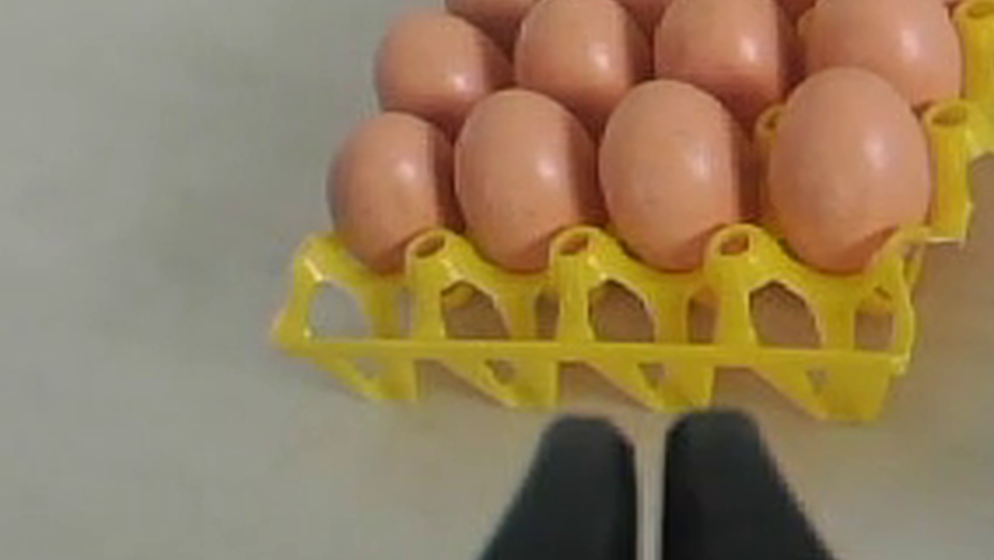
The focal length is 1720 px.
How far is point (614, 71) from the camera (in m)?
0.517
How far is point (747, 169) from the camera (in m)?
0.484
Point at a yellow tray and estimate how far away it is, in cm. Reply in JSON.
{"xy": [817, 337], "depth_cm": 47.1}
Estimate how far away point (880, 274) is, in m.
0.451
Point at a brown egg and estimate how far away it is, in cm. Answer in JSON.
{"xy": [848, 166], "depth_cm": 44.9}
